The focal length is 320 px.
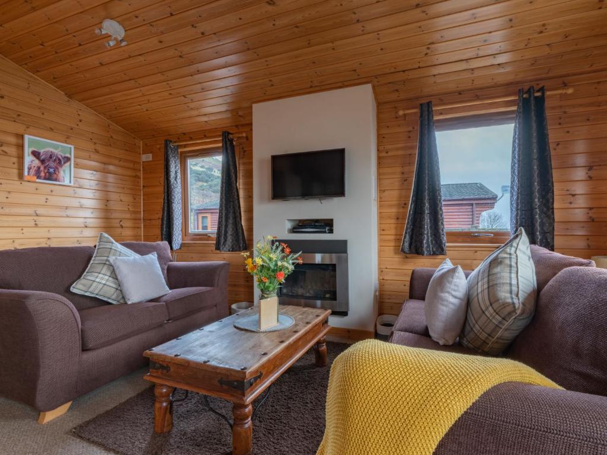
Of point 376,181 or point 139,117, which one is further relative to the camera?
point 139,117

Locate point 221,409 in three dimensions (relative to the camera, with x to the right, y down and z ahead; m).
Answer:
(-0.46, 1.02, 1.79)

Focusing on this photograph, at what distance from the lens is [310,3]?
2.33 meters

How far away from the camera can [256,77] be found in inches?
126

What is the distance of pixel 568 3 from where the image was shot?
2.20 metres

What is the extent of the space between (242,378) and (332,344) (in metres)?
1.72

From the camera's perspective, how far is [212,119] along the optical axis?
404 cm

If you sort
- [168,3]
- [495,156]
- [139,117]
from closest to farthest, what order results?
[168,3] → [495,156] → [139,117]

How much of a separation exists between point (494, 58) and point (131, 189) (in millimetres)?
4533

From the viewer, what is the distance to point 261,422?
165 cm

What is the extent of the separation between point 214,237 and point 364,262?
218 centimetres

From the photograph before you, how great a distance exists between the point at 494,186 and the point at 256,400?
9.46 feet

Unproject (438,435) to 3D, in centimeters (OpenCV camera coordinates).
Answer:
(23, 35, 54)

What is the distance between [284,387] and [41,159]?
11.5 feet

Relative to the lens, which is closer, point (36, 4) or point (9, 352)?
point (9, 352)

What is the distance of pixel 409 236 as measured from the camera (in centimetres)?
318

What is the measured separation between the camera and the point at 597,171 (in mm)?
2779

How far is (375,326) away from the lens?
3150 mm

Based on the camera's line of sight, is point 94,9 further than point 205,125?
No

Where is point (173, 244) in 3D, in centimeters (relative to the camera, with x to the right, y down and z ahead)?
(-173, 22, 423)

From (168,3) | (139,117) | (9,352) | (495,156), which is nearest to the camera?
(9,352)

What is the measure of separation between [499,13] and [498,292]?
2205 mm

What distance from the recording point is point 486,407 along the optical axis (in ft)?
1.78
